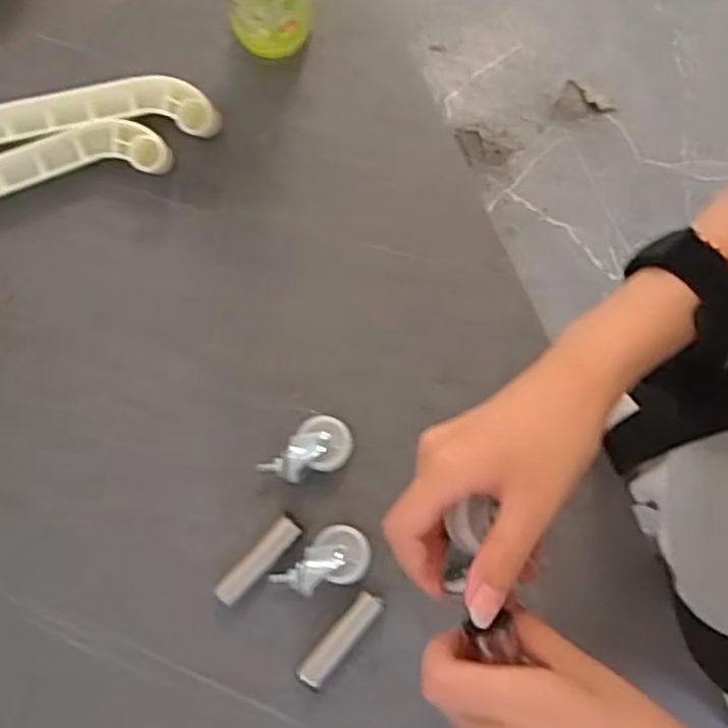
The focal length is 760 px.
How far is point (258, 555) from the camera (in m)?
0.539
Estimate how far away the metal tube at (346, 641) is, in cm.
53.3
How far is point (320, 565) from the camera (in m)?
0.533
